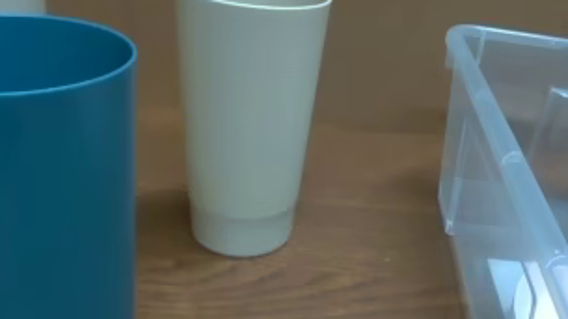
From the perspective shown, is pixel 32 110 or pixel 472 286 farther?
pixel 472 286

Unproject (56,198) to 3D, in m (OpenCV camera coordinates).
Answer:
(-0.076, 0.014, 0.220)

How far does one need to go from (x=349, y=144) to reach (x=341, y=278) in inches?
8.23

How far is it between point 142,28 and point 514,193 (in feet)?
1.458

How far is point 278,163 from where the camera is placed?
373mm

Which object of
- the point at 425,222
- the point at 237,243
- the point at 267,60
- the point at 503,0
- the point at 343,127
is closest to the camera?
the point at 267,60

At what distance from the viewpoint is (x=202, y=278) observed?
0.383 m

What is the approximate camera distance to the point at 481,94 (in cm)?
34.0

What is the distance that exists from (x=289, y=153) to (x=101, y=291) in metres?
0.154

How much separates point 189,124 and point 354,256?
0.462 feet

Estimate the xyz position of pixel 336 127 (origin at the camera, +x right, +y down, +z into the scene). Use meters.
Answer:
(0.053, -0.031, 0.606)

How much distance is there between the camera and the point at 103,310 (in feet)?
0.850

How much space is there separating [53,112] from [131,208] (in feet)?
0.213

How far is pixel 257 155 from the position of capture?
365 mm

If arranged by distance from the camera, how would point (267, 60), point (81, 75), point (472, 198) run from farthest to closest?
point (472, 198), point (267, 60), point (81, 75)

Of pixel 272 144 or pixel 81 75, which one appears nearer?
pixel 81 75

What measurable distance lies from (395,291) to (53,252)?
0.724 ft

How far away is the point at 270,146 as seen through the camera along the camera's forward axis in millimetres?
364

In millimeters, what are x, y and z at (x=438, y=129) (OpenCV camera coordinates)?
(160, -31, 612)

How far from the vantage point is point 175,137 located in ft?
1.850

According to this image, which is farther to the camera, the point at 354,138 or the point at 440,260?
the point at 354,138

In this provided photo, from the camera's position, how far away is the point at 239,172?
37.0 cm

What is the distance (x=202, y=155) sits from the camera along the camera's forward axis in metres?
0.376
